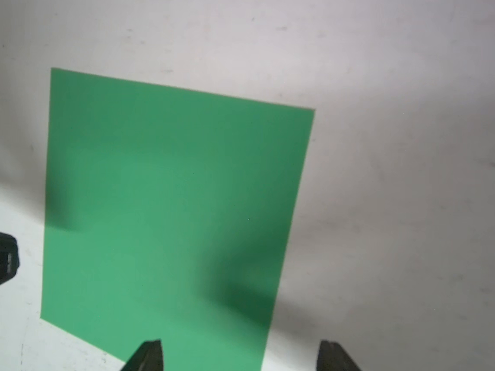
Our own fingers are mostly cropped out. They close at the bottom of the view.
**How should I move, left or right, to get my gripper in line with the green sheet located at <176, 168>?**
Left.

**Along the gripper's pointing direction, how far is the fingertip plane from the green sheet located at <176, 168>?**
4 cm.

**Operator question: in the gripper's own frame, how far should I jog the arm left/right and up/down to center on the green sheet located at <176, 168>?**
Left by 2 cm; up by 4 cm.

